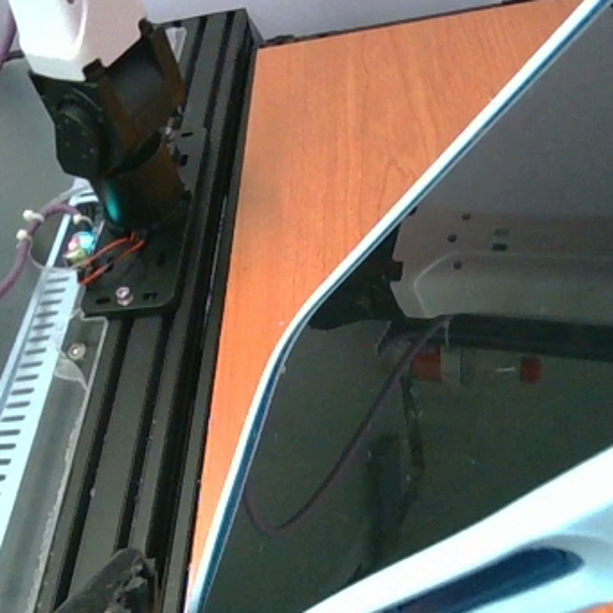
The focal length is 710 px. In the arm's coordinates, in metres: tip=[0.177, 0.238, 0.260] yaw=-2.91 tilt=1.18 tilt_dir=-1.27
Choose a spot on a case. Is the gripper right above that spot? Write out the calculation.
Case: at (531, 586)
Where the gripper would land: (270, 579)
Offset right in the image ≈ 0.027 m
Offset up in the image ≈ -0.017 m
Image right, in the arm's axes = (cos(yaw), sin(yaw)) = (cos(-2.91), sin(-2.91)) = (-0.973, -0.230)
Image up, in the arm's axes = (-sin(yaw), cos(yaw)) = (0.230, -0.973)
Move = offset right × image right + offset up × image up = 0.027 × (-0.973, -0.230) + (-0.017) × (0.230, -0.973) = (-0.030, 0.010) m
New position = tip + move = (0.177, 0.238) + (-0.030, 0.010) = (0.147, 0.248) m
Length of the move = √((-0.030)² + 0.010²) = 0.032 m
Lined up (within 0.02 m)? 0.032 ≥ 0.02, so no
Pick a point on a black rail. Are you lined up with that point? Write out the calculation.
Black rail: at (162, 364)
Where the gripper would land: (270, 579)
Offset right in the image ≈ -0.121 m
Offset up in the image ≈ 0.247 m
Image right, in the arm's axes = (cos(yaw), sin(yaw)) = (cos(-2.91), sin(-2.91)) = (-0.973, -0.230)
Image up, in the arm's axes = (-sin(yaw), cos(yaw)) = (0.230, -0.973)
Move = offset right × image right + offset up × image up = -0.121 × (-0.973, -0.230) + 0.247 × (0.230, -0.973) = (0.175, -0.213) m
New position = tip + move = (0.177, 0.238) + (0.175, -0.213) = (0.352, 0.025) m
Length of the move = √(0.175² + (-0.213)²) = 0.276 m
Lined up (within 0.02 m)? 0.276 ≥ 0.02, so no
